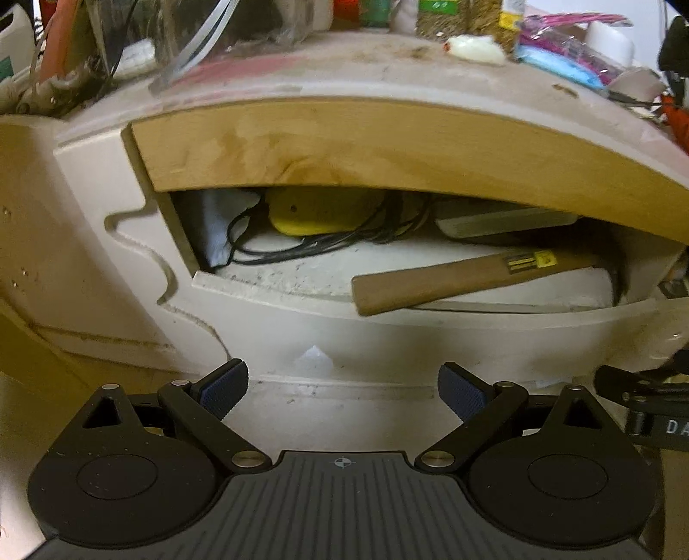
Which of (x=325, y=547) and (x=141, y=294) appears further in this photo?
(x=141, y=294)

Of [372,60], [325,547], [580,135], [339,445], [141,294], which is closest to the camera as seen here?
[325,547]

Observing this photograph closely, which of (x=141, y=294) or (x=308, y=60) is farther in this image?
(x=141, y=294)

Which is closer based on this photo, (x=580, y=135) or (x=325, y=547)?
(x=325, y=547)

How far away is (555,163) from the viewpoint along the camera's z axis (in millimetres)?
117

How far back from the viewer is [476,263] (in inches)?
8.86

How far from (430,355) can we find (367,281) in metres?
0.092

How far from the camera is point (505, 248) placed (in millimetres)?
256

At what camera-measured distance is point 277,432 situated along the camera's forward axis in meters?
0.331

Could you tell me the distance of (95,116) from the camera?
114 mm

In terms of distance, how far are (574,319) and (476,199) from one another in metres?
0.131

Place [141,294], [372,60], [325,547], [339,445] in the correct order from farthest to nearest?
1. [339,445]
2. [141,294]
3. [372,60]
4. [325,547]

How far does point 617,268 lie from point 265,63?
1.151 feet

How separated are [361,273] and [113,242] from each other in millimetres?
180

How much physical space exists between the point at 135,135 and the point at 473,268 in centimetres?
23.0

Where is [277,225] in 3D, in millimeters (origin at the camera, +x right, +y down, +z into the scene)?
(-47, -46, 228)

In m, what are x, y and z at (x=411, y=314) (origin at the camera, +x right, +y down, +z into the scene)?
(0.048, 0.018, 0.219)

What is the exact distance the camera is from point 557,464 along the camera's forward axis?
0.163ft

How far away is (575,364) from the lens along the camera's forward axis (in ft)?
0.933

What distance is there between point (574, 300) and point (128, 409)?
30.5cm

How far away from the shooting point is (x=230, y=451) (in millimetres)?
62

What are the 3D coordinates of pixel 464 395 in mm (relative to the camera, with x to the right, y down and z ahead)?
(45, 39, 106)

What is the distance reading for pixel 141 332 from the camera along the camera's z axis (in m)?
0.306
